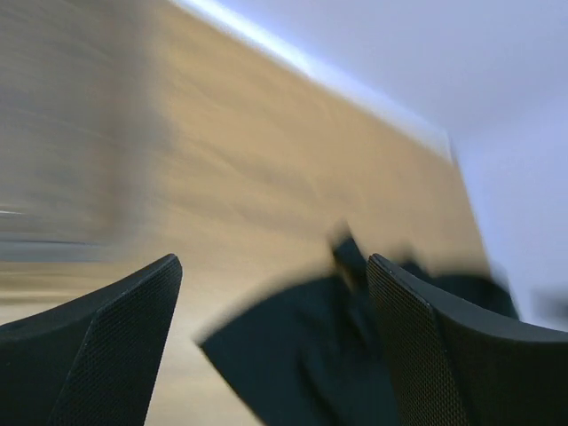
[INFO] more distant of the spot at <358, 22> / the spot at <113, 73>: The spot at <358, 22>
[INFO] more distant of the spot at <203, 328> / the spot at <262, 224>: The spot at <262, 224>
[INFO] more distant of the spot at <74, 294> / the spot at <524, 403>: The spot at <74, 294>
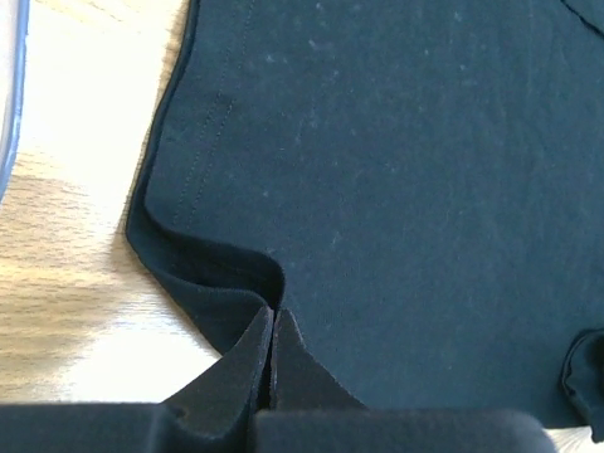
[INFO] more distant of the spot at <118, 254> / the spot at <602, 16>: The spot at <602, 16>
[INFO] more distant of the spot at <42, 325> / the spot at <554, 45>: The spot at <554, 45>
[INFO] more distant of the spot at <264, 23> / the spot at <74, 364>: The spot at <264, 23>
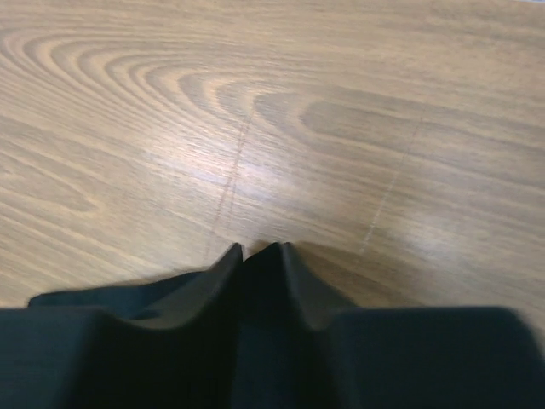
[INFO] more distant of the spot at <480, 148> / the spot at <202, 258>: The spot at <202, 258>
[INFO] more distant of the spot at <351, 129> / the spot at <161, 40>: The spot at <161, 40>
